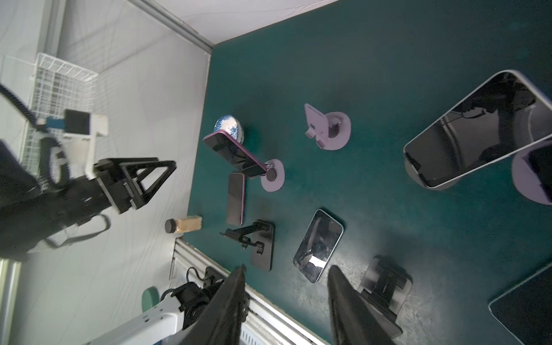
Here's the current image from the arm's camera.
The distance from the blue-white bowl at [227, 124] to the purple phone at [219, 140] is 222 mm.
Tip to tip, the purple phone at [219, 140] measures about 150 mm.
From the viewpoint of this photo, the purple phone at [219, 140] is 397 mm away.
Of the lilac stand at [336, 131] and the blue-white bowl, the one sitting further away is the blue-white bowl.
